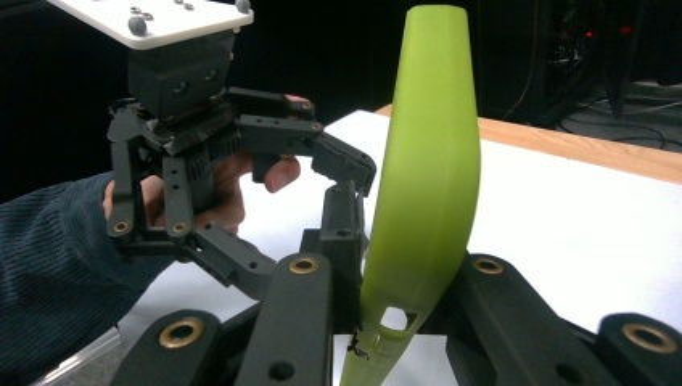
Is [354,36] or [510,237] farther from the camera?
[354,36]

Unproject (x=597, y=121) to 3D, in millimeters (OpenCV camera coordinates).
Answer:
(1224, -335, 1648)

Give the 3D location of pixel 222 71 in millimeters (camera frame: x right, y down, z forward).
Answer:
(-63, -65, 187)

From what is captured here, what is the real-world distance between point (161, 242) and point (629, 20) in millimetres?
2099

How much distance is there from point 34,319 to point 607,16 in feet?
7.272

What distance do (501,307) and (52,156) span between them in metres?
0.934

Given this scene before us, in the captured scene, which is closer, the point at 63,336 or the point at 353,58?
the point at 63,336

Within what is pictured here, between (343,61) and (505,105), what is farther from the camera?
(505,105)

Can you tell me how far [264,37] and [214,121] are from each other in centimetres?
110.7

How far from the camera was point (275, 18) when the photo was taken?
117.1cm

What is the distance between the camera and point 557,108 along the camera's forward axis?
165.5 cm

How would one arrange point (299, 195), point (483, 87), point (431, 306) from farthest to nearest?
point (483, 87)
point (299, 195)
point (431, 306)

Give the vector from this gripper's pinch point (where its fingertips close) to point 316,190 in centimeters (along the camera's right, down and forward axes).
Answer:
(-4.2, -0.8, 37.8)

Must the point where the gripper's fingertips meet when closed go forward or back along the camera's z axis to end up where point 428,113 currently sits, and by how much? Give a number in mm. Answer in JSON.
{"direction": "back", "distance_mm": 49}

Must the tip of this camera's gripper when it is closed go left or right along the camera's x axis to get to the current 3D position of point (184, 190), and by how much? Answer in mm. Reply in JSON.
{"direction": "left", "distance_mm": 80}

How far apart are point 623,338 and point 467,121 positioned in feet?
0.140

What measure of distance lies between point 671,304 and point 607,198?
0.420 feet

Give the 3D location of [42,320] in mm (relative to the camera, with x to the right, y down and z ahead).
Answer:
(-202, 88, 236)

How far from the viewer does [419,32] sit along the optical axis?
80 mm

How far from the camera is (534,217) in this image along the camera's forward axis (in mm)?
349

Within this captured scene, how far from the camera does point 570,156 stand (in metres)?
0.453

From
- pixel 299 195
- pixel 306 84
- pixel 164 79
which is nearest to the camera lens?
pixel 164 79

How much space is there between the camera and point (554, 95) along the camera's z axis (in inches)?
64.46

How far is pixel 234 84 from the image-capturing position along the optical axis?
115.5 centimetres

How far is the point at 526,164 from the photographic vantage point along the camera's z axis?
42.7 cm

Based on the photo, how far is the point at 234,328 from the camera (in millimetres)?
65

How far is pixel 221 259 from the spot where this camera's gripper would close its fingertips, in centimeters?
6.6
